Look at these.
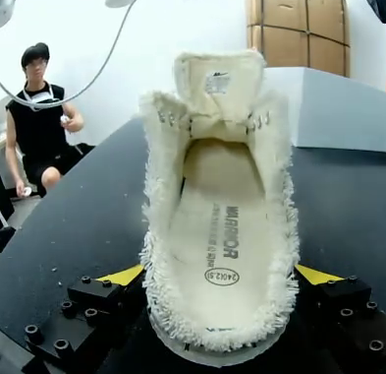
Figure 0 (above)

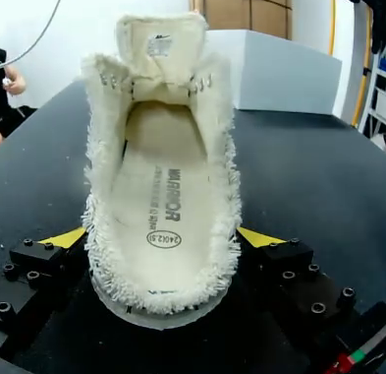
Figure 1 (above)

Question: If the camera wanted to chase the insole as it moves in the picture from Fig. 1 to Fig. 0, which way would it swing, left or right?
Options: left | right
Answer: right

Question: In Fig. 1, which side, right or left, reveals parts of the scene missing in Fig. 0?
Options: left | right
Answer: right

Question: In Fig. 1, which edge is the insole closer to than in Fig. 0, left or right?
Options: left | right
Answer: left

